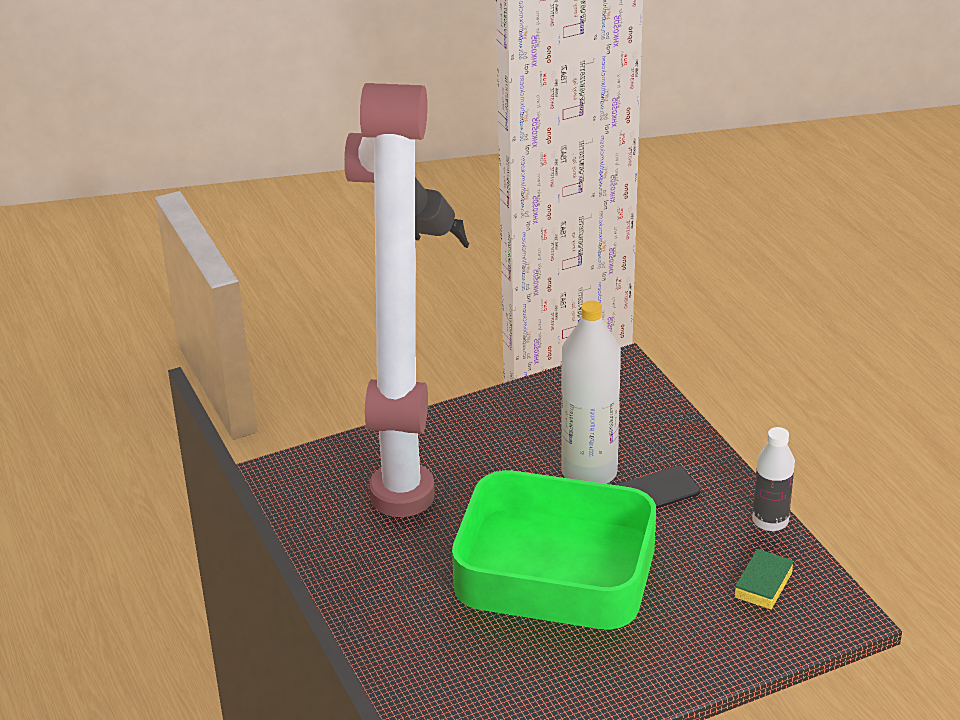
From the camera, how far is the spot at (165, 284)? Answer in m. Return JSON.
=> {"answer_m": 4.82}
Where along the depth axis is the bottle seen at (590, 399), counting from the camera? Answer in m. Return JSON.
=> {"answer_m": 2.74}
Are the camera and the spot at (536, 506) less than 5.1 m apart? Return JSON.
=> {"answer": true}
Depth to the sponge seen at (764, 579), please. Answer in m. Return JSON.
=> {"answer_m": 2.63}
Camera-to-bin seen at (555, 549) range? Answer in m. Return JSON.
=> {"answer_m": 2.73}
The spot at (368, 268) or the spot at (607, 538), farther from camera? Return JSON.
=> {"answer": "spot at (368, 268)"}
